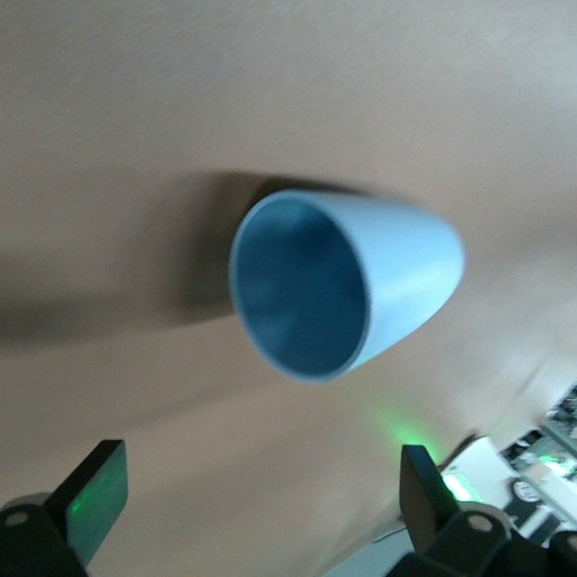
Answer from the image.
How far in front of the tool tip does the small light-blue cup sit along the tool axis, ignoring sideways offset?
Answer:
11 millimeters
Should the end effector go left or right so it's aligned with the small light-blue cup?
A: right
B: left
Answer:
A
